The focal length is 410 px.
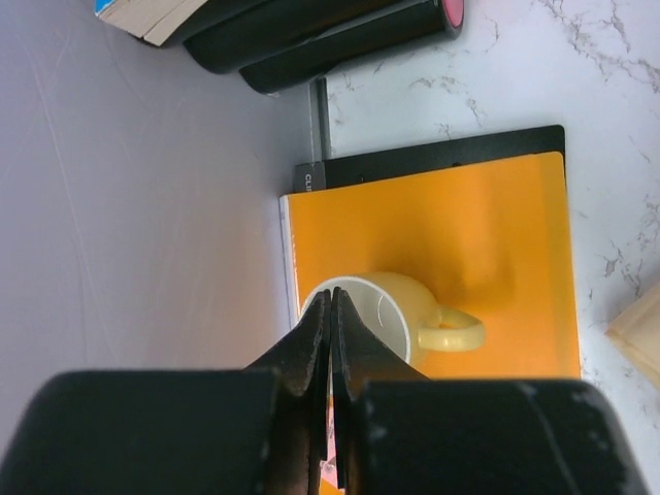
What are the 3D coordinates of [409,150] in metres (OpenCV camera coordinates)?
(0.061, -0.081, 0.332)

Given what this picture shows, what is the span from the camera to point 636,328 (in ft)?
0.804

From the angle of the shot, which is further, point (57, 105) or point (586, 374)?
point (586, 374)

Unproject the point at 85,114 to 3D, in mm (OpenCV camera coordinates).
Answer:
(-159, -85, 254)

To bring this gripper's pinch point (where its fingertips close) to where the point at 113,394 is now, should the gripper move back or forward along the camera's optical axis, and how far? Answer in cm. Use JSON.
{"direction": "back", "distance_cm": 11.6}

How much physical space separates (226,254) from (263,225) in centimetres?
5.6

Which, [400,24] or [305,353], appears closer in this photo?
[305,353]

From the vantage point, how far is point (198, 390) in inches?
1.31

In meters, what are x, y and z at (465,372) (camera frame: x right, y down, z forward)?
(0.102, 0.097, 0.317)

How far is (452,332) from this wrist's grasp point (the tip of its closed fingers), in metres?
0.114

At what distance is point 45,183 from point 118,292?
0.258 ft

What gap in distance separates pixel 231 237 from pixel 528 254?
0.783ft

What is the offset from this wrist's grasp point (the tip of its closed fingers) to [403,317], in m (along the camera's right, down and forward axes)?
(0.041, 0.021, 0.088)

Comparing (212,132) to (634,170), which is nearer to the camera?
(634,170)

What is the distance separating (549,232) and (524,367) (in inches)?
3.93

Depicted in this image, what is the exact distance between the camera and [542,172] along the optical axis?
279 millimetres

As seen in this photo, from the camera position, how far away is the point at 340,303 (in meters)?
0.125

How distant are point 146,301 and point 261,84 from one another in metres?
0.222

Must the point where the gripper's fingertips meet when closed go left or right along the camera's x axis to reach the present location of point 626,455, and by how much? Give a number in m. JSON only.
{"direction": "right", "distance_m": 0.024}

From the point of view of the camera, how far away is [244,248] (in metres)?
0.366

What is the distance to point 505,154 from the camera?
0.292 metres

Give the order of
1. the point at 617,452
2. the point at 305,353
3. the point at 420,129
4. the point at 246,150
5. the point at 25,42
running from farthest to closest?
the point at 246,150 > the point at 420,129 > the point at 25,42 > the point at 305,353 > the point at 617,452

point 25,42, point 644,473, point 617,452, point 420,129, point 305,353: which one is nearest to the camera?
point 617,452

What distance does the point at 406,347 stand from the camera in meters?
0.238

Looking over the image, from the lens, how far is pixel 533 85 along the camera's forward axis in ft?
0.955

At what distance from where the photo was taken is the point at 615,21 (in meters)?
0.264

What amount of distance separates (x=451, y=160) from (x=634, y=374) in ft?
0.629
